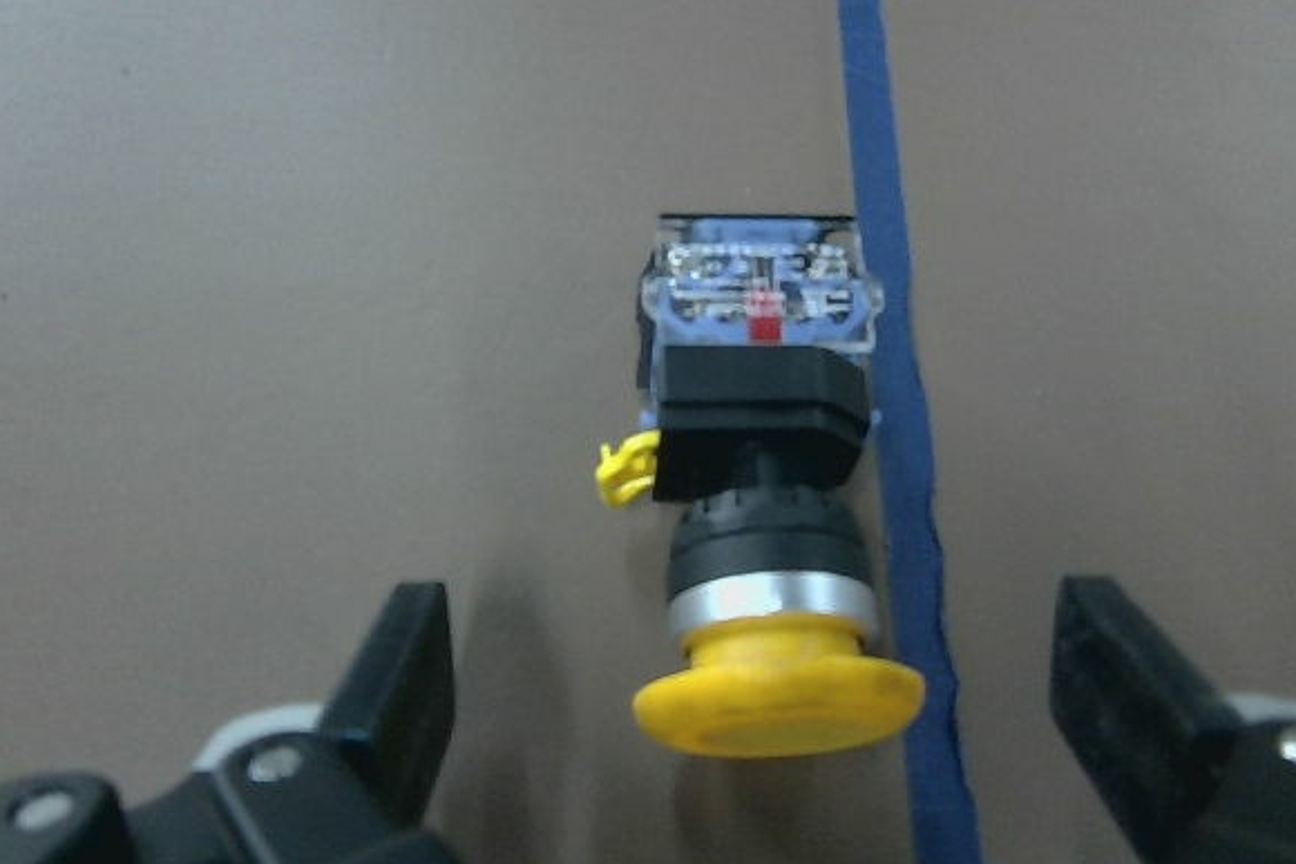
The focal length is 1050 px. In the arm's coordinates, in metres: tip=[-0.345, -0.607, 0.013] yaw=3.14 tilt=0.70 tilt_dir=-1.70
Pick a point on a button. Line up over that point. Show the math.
Button: pixel (756, 476)
Spot straight below the gripper: (750, 616)
Error right in the image ≈ -0.001 m
Error up in the image ≈ 0.014 m
Image right, in the arm's axes = (cos(yaw), sin(yaw)) = (cos(3.14), sin(3.14)) = (-1.000, 0.002)
Image up, in the arm's axes = (-sin(yaw), cos(yaw)) = (-0.002, -1.000)
Move = error right × image right + error up × image up = -0.001 × (-1.000, 0.002) + 0.014 × (-0.002, -1.000) = (0.001, -0.014) m
New position = tip + move = (-0.345, -0.607) + (0.001, -0.014) = (-0.344, -0.621) m
Length of the move = √(0.001² + (-0.014)²) = 0.014 m
Lined up to begin with (within 0.02 m)? 0.014 < 0.02, so yes
